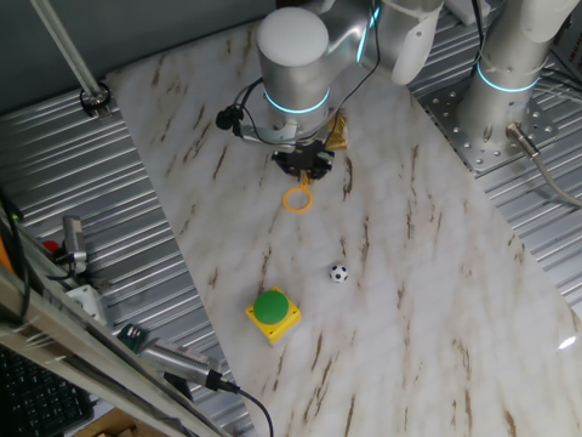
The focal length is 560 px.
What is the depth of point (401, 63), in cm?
80.4
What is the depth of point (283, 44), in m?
0.714
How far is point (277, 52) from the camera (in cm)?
72.9
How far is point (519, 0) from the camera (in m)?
0.904
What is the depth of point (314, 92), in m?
0.819
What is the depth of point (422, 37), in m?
0.785
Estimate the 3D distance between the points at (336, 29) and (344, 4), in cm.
5.4
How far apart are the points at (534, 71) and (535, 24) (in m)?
0.134
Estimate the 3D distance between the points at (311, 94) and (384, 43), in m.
0.129
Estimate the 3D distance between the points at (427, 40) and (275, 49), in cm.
22.1
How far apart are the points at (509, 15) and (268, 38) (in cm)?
45.5
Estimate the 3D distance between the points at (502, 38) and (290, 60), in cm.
44.5
